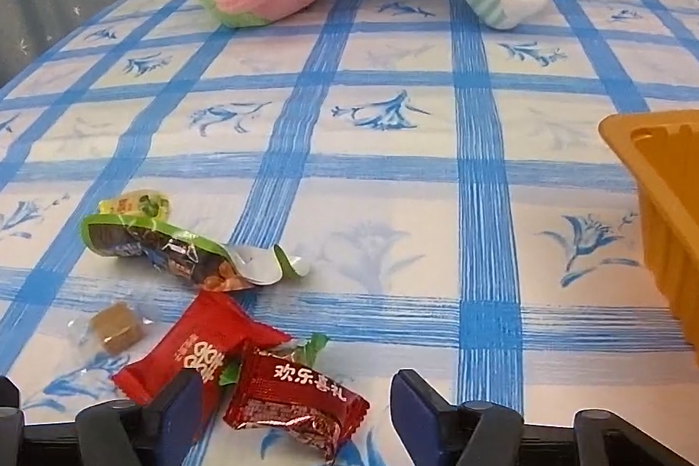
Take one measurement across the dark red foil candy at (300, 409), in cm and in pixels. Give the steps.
Real size ≈ 4.7 cm
Edge pixels: (237, 383), (353, 432)
Size in the image = √((353 - 237)² + (432 - 383)²) = 126 px
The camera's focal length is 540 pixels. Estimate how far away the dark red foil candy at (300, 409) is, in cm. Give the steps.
Distance = focal length · real size / size in the image = 540 · 4.7 / 126 = 20.1 cm
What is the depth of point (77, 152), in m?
0.39
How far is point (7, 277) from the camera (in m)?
0.30
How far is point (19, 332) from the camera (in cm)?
26.3
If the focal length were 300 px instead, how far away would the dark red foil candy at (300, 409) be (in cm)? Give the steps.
Distance = focal length · real size / size in the image = 300 · 4.7 / 126 = 11.2 cm
